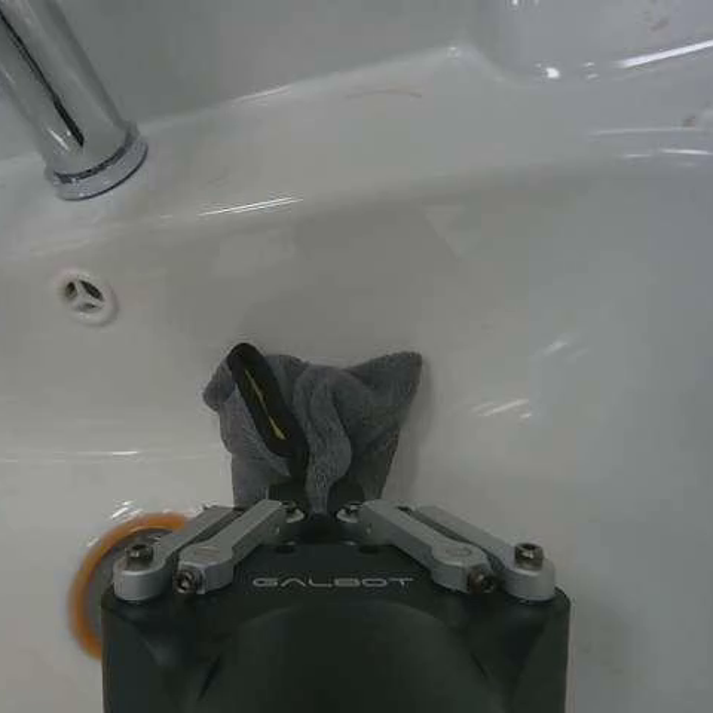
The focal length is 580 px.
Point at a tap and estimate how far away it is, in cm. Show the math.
Location: (54, 89)
Edges: (11, 103), (85, 56)
Span in pixels = √((85 - 11)² + (103 - 56)²) = 88 px
Physical span ≈ 3.7 cm
Distance = focal length × physical span / span in pixels = 580 × 3.7 / 88 = 24.4 cm
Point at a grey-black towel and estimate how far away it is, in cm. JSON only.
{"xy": [321, 403], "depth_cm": 20.7}
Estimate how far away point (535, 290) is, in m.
0.204
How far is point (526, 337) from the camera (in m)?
0.211
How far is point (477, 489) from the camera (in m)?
0.227
